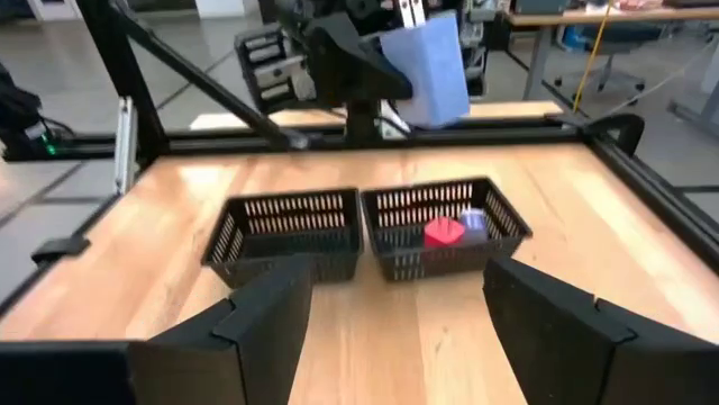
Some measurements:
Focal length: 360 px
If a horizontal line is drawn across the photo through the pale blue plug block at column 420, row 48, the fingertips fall below it.
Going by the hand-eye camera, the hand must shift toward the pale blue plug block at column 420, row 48 up.
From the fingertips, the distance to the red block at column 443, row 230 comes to 26.3 cm.
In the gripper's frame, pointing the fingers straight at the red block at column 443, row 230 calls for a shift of 7.0 cm right and 9.5 cm down.
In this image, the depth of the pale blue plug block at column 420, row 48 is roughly 18.8 cm.
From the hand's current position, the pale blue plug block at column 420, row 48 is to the right.
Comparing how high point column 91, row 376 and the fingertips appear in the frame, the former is lower.
